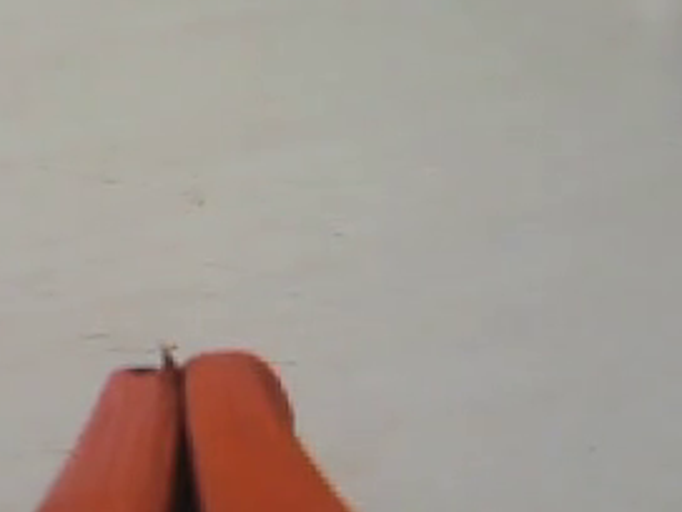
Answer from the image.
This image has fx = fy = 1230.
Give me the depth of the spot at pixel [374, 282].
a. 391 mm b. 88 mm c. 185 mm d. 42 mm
a. 391 mm
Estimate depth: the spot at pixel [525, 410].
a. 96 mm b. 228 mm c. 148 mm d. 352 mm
d. 352 mm
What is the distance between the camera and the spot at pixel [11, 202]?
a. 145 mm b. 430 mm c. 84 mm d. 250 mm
b. 430 mm
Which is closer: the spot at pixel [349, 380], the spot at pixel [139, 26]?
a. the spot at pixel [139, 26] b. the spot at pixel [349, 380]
b. the spot at pixel [349, 380]
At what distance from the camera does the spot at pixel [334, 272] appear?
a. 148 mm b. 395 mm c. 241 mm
b. 395 mm
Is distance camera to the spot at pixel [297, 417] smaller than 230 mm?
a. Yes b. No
b. No
